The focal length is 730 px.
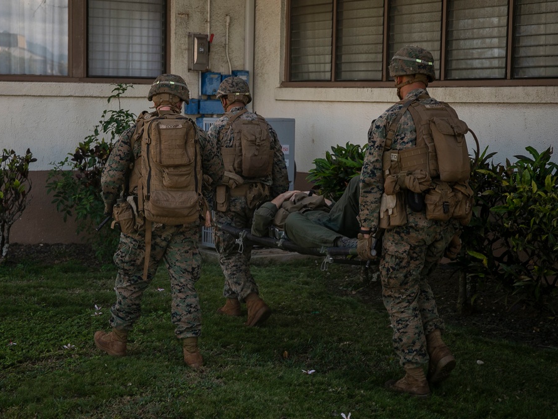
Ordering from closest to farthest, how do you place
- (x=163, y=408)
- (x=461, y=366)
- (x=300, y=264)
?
(x=163, y=408) < (x=461, y=366) < (x=300, y=264)

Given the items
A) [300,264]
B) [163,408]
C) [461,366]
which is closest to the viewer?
[163,408]

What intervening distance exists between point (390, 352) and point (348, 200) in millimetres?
1199

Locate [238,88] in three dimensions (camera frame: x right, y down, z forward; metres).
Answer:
(-0.34, -1.02, 6.17)

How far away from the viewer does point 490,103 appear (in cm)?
711

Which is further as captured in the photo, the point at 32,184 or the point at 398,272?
the point at 32,184

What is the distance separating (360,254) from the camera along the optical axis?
471cm

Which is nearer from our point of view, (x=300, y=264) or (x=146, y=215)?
(x=146, y=215)

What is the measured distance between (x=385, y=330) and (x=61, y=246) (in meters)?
4.39

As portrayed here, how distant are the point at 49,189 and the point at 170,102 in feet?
12.1

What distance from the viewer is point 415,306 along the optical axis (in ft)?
15.4

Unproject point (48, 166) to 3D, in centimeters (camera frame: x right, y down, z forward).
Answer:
(-276, -51, 876)

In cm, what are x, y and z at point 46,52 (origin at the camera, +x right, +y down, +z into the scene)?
(-284, -192, 897)

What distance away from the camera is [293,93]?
907 centimetres

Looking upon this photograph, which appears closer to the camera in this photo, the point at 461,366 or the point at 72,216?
the point at 461,366

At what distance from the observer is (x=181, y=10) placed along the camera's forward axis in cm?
901

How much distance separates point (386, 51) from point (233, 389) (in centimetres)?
485

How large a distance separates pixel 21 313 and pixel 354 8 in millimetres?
5051

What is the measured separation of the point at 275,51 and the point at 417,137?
5.09m

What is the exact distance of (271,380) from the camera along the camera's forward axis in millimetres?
4848

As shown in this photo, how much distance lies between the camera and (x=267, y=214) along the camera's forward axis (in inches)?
226

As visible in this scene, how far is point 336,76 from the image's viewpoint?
29.0ft

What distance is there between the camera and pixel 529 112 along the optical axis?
6.81 metres
